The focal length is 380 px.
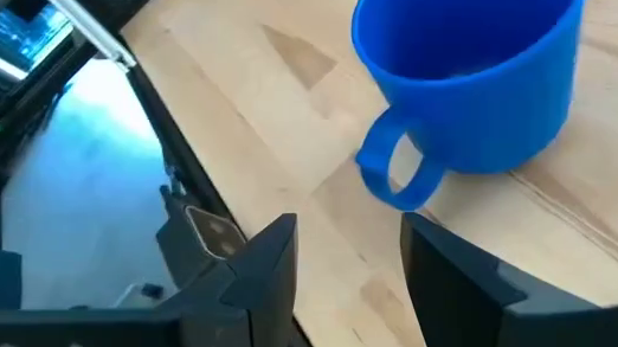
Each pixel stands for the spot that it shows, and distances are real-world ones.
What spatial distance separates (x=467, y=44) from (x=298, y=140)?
124 mm

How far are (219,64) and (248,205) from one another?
163mm

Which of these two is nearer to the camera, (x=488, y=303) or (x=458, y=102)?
(x=488, y=303)

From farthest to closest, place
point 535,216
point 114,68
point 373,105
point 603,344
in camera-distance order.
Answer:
point 114,68 → point 373,105 → point 535,216 → point 603,344

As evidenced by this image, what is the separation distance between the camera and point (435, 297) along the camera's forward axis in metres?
0.08

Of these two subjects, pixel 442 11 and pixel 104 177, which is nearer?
pixel 442 11

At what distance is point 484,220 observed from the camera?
19.0 centimetres

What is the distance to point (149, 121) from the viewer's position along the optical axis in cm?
38.0

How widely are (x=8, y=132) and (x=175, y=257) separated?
1.586ft

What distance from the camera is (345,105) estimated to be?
0.27 m

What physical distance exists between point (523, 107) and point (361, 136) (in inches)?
4.57

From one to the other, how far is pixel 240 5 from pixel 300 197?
0.25m

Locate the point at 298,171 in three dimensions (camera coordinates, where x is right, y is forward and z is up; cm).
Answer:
(-0.7, 26.1, 0.2)

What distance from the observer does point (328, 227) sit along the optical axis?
230 millimetres

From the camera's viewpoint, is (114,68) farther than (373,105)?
Yes

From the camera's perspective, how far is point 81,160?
421 mm

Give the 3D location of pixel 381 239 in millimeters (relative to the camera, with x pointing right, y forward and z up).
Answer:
(40, 211, -36)

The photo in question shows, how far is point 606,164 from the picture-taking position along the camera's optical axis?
0.572ft

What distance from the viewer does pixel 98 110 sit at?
1.466 feet

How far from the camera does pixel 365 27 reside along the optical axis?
0.530ft

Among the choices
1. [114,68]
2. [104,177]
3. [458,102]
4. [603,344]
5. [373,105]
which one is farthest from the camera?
[114,68]

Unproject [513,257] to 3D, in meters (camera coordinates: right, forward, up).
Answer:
(0.095, 0.177, -0.039)

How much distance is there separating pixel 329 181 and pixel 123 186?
0.22 metres
